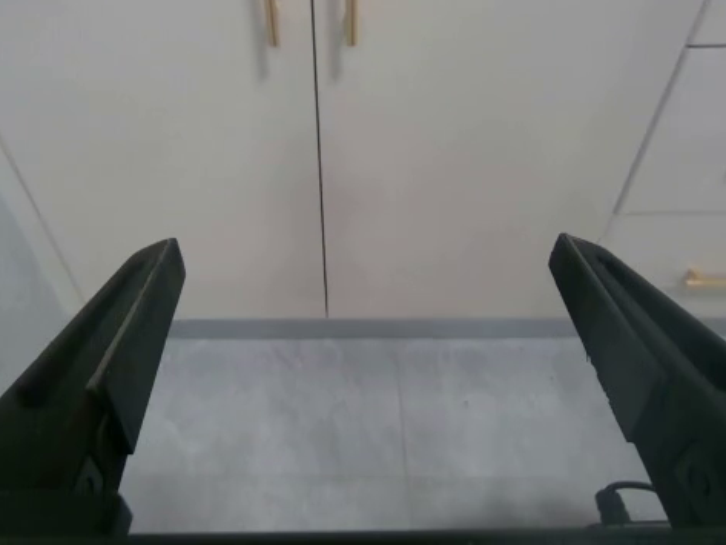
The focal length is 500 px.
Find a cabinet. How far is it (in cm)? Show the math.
Location: (488, 131)
Endpoints: (9, 155), (636, 155)
Size in the image = 636 - 9 = 627 px
Real size: about 81.3 cm
Distance from the camera = focal length * real size / size in the image = 500 * 81.3 / 627 = 64.8 cm
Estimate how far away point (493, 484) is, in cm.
75.5
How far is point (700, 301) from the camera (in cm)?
82.7
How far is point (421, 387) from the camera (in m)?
0.896
